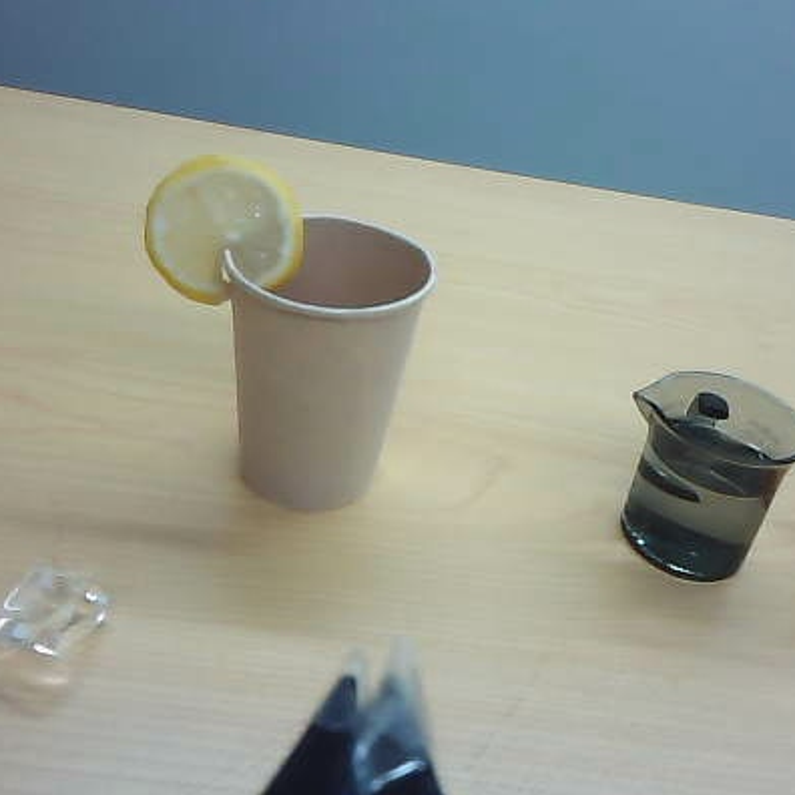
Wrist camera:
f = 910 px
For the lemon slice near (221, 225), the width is 5 centimeters.
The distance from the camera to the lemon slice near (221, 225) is 30 centimeters.
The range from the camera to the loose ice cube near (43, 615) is 28 centimeters.
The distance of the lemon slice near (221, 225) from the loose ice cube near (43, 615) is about 13 centimeters.
